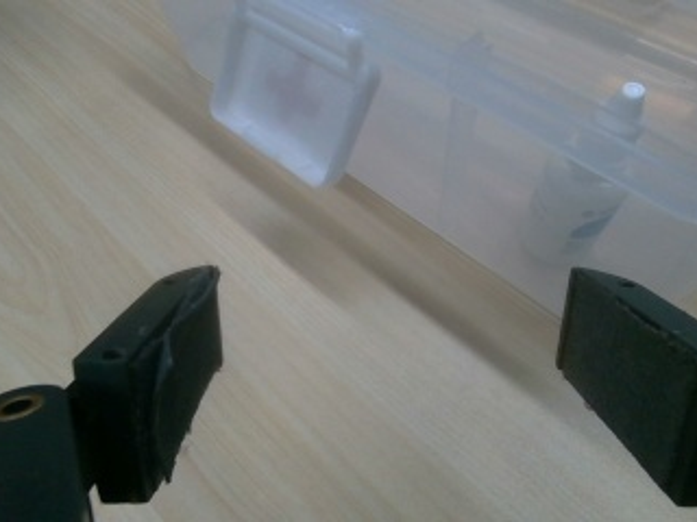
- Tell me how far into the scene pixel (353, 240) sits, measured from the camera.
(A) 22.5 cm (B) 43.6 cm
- (A)
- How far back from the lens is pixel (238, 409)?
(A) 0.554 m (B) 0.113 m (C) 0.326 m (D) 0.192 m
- (D)
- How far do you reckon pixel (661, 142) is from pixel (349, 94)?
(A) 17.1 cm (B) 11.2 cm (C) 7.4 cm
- (A)
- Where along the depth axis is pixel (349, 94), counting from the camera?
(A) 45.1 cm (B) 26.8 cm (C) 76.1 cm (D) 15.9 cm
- (D)
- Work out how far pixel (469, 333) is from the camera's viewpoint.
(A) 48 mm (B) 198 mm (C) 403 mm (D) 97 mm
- (B)
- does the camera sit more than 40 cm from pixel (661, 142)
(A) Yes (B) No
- (B)
